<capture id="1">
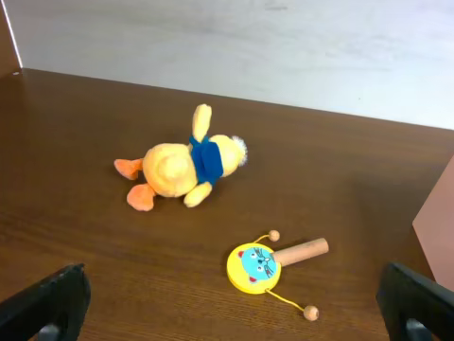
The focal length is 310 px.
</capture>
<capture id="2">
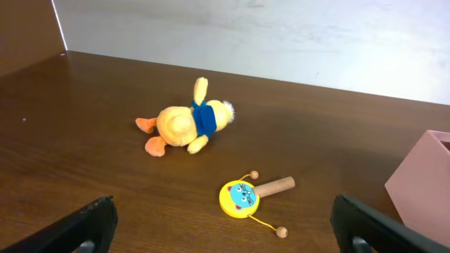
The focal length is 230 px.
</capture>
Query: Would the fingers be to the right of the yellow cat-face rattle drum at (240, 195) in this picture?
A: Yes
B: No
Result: B
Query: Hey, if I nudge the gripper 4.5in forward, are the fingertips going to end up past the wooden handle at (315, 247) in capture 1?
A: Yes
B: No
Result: B
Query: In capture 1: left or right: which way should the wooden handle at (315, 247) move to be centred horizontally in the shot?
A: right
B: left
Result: B
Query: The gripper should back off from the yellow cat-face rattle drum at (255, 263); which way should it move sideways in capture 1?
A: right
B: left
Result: B
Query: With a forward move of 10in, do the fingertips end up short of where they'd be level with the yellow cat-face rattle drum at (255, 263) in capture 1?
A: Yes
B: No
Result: B
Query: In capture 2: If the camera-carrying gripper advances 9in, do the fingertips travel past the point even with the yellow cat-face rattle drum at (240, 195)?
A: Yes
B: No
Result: A
